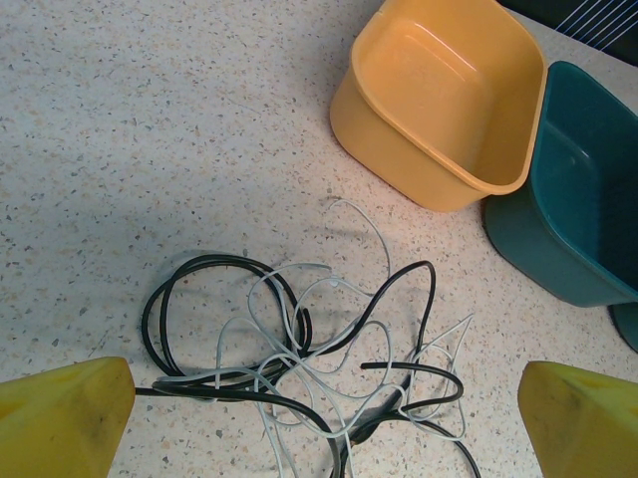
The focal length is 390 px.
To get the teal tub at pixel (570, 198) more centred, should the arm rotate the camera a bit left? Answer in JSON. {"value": "no"}
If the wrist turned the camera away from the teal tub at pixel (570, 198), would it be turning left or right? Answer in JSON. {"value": "left"}
